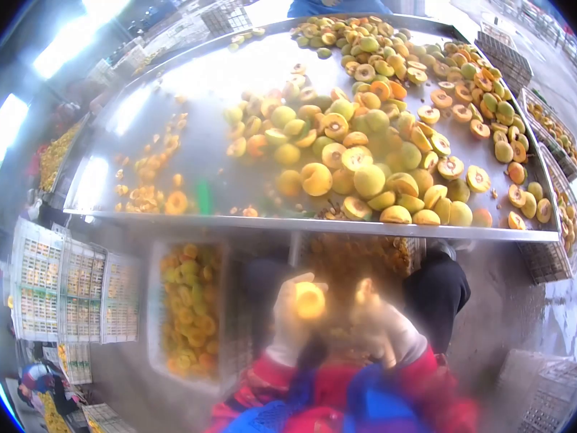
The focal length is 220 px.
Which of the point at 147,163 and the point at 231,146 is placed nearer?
the point at 231,146

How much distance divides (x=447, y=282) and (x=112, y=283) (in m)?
1.318

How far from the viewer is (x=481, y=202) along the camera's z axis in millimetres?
365

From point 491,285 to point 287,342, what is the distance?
33.47 inches

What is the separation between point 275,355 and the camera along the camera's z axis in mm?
309

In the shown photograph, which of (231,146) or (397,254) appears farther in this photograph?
(397,254)

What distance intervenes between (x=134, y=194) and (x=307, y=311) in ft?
2.405

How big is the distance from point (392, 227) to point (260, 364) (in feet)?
1.083

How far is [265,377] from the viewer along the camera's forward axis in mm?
288

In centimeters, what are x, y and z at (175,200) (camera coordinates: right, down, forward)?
(-31.0, -4.5, 55.4)

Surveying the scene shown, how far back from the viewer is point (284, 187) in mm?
488

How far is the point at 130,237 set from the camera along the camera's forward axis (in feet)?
4.408

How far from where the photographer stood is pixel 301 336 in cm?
32.8

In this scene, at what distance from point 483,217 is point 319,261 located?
19.57 inches

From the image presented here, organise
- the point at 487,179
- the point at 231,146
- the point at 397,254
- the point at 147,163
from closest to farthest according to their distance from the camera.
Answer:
the point at 487,179 → the point at 231,146 → the point at 397,254 → the point at 147,163

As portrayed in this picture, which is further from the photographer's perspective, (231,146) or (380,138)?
(231,146)

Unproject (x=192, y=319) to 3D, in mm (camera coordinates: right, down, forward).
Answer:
(-326, 342, 641)

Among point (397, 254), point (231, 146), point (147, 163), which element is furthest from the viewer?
point (147, 163)

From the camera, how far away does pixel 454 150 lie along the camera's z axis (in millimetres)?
426

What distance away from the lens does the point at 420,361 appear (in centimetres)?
23.2

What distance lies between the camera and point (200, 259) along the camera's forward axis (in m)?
0.749

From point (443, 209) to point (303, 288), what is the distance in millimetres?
304

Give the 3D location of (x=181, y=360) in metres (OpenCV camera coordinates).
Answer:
(-0.364, 0.479, 0.564)
